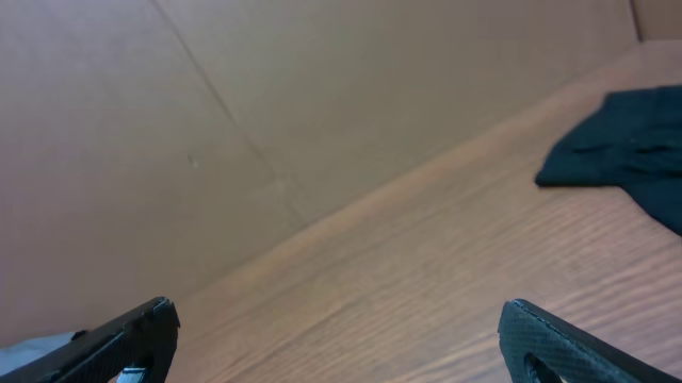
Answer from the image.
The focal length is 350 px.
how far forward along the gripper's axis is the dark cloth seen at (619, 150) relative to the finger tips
0.284 metres or so.
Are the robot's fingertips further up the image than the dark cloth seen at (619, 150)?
No.
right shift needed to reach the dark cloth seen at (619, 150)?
Yes.
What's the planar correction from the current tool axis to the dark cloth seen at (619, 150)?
Go 0.302 metres to the right and 0.043 metres down.
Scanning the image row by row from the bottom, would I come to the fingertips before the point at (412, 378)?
No.
